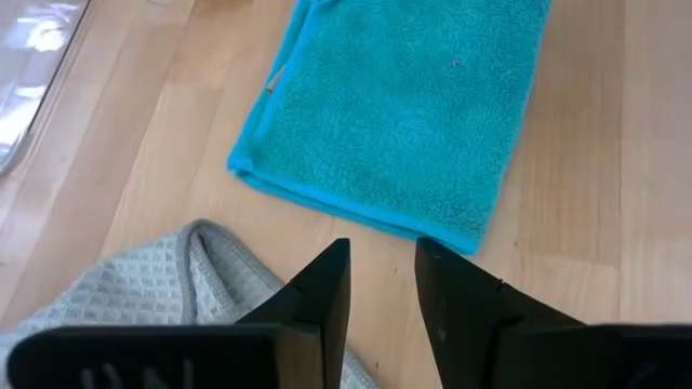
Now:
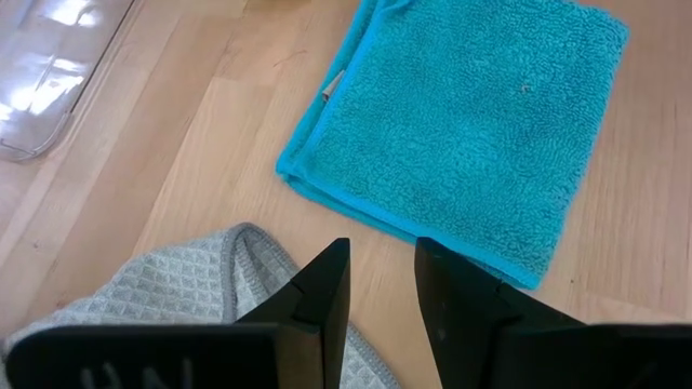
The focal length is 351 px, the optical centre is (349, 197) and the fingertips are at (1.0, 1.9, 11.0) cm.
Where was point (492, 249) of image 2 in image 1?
[430, 218]
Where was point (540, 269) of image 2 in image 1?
[476, 233]
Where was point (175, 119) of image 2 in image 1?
[130, 128]
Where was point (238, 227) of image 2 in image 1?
[192, 224]
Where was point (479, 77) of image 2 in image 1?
[413, 57]
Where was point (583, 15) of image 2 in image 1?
out of view
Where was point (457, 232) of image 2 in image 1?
[398, 207]
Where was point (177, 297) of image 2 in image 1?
[138, 297]
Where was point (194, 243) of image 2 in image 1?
[150, 244]
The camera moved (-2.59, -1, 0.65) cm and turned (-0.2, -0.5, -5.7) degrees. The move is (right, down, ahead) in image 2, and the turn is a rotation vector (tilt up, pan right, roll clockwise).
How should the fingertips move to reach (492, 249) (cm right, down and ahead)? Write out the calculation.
Match in image 1: (430, 218)
Lens distortion: small
Without the rotation = (430, 218) rotated by (0.2, 0.5, 5.7) degrees = (431, 225)
Shift in x = 431 - 492 = -61 px
Pixels from centre = 431 - 349 = 82 px
Depth = (focal length * move right - pixels from centre * move ahead) / shift = (351 * (-2.59) - 82 * 0.65) / (-61) = (-909.09 - 53.3) / (-61) = -962.39 / (-61) = 15.8 cm
Right of the camera = (x - centre x) * depth / focal length = (492 - 349) * 15.8 / 351 = 6.4 cm
Down from the camera = (y - centre y) * depth / focal length = (249 - 197) * 15.8 / 351 = 2.3 cm
Offset = (right, down, depth) - fingertips = (6.4, 2.3, 15.8) - (1.0, 1.9, 11.0) = (5.4, 0.4, 4.8) cm
Between the fingers? no
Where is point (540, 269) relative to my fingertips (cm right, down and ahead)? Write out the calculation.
Match in image 1: (476, 233)
Lens distortion: small
Without the rotation = (476, 233) rotated by (0.2, 0.5, 5.7) degrees = (475, 244)
Shift in x = 475 - 540 = -65 px
Pixels from centre = 475 - 349 = 126 px
Depth = (focal length * move right - pixels from centre * move ahead) / shift = (351 * (-2.59) - 126 * 0.65) / (-65) = (-909.09 - 81.9) / (-65) = -990.99 / (-65) = 15.2 cm
Right of the camera = (x - centre x) * depth / focal length = (540 - 349) * 15.2 / 351 = 8.3 cm
Down from the camera = (y - centre y) * depth / focal length = (269 - 197) * 15.2 / 351 = 3.1 cm
Offset = (right, down, depth) - fingertips = (8.3, 3.1, 15.2) - (1.0, 1.9, 11.0) = (7.3, 1.2, 4.2) cm
Between the fingers? no
